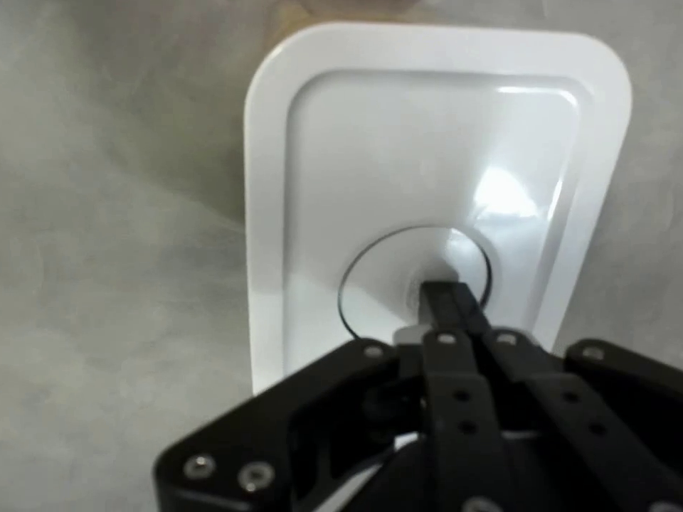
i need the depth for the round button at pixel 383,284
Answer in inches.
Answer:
7.1 in
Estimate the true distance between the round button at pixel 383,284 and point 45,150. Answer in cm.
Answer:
21.7 cm
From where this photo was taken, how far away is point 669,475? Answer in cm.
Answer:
7.5 cm
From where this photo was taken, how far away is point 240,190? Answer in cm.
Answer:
31.4 cm
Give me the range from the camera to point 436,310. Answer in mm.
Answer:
144 mm
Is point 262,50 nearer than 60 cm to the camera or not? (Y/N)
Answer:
Y
